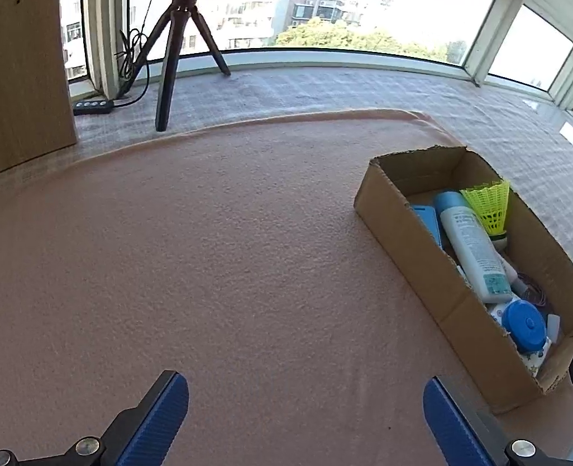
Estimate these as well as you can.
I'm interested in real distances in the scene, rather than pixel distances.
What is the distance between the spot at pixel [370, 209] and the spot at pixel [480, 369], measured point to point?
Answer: roughly 18.1 cm
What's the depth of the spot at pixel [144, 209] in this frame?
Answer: Close to 31.6 cm.
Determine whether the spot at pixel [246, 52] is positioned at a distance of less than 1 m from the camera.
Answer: yep
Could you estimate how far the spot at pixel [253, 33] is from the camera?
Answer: 55.4 cm, roughly.
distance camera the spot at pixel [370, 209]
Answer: It's roughly 32.9 cm from the lens.
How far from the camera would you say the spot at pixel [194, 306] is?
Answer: Maybe 25.8 cm.
